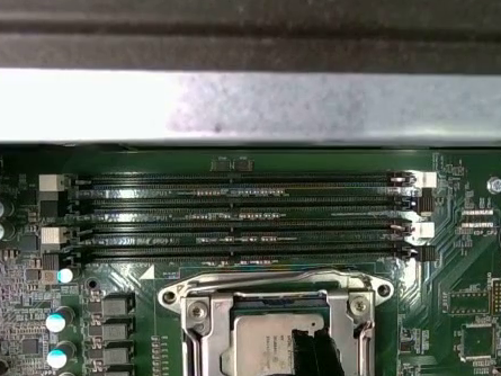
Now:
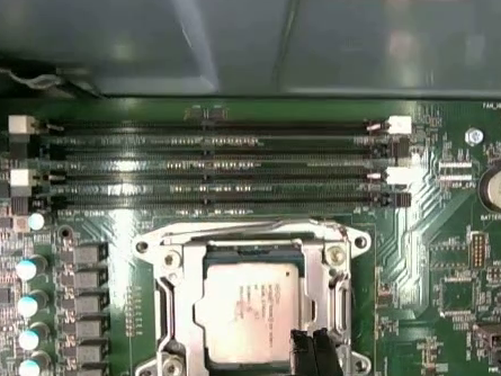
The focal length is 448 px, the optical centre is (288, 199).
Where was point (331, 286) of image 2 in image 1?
[355, 335]
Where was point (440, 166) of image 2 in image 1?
[462, 213]
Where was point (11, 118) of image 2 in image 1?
[42, 178]
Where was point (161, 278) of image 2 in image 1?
[188, 329]
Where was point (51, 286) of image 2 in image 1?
[78, 337]
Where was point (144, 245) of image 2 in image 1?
[171, 296]
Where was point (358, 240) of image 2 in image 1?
[381, 288]
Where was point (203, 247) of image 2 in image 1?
[230, 298]
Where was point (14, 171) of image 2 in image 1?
[44, 228]
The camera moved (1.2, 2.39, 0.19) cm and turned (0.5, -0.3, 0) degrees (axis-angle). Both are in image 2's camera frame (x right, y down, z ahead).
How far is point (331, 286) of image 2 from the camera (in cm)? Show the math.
Same point in image 1: (355, 335)
Lens distortion: small
Corrected for the turn = (355, 335) rotated by (-0.5, 0.3, 0) degrees = (358, 339)
Disparity in y = 339 - 286 = 53 px
Pixels from centre = 339 - 199 = 140 px
Depth = (focal length * move down - pixels from centre * move ahead) / disparity = (448 * 2.39 - 140 * 0.19) / 53 = (1070.72 - 26.6) / 53 = 1044.12 / 53 = 19.7 cm
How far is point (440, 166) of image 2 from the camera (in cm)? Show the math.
Same point in image 1: (462, 213)
Lens distortion: small
Corrected for the turn = (462, 213) rotated by (-0.5, 0.3, 0) degrees = (465, 217)
Disparity in y = 217 - 166 = 51 px
Pixels from centre = 217 - 199 = 18 px
Depth = (focal length * move down - pixels from centre * move ahead) / disparity = (448 * 2.39 - 18 * 0.19) / 51 = (1070.72 - 3.42) / 51 = 1067.3 / 51 = 20.9 cm
